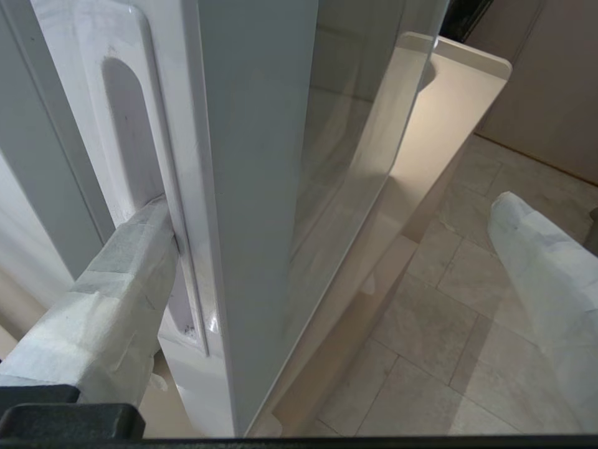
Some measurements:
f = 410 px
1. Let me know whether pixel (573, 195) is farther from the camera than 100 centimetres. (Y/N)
Y
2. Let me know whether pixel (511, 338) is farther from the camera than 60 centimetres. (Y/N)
Y
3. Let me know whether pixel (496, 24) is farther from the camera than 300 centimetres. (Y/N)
N
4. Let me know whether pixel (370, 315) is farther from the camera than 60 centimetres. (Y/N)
Y
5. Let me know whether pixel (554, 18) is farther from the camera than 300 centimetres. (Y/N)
N
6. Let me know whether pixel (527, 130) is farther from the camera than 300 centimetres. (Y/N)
N
